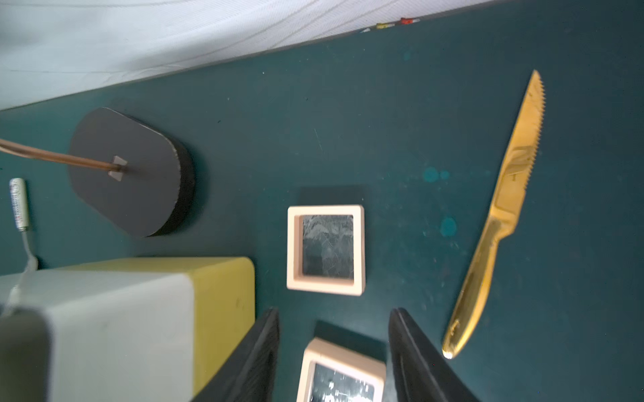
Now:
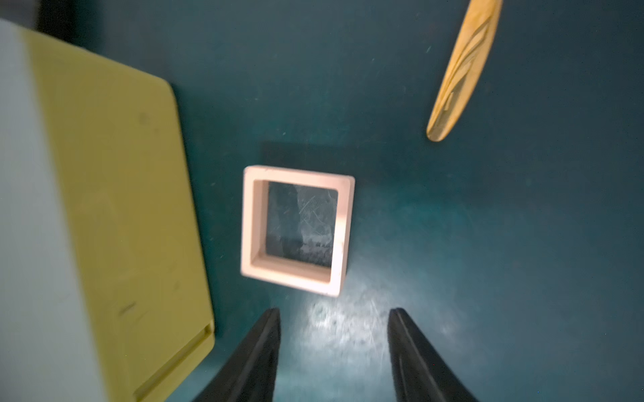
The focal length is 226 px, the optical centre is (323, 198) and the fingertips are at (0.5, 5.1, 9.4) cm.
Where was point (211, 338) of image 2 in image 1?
out of view
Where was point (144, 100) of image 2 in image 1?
[235, 290]
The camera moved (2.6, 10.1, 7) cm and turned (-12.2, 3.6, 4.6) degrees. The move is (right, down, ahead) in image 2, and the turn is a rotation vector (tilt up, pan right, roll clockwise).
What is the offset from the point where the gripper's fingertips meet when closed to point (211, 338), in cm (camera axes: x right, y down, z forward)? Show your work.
Same point in image 1: out of view, so can't triangulate
Depth by eye ≈ 18.0 cm
Right of the camera ≈ -8.9 cm
Down from the camera ≈ 10.4 cm
From the fingertips = (right, down, depth) - fingertips = (-8.9, 10.4, 18.0) - (0.5, 5.1, 9.4) = (-9.4, 5.3, 8.6) cm
Between the fingers? no
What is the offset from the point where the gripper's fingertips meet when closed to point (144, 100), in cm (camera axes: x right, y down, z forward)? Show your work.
Same point in image 1: (235, 290)
Lens distortion: small, but non-square pixels can throw off triangulation
Depth by eye ≈ 14.1 cm
Right of the camera ≈ -11.3 cm
Down from the camera ≈ -5.7 cm
From the fingertips = (right, down, depth) - fingertips = (-11.3, -5.7, 14.1) - (0.5, 5.1, 9.4) = (-11.8, -10.8, 4.7) cm
Between the fingers? no
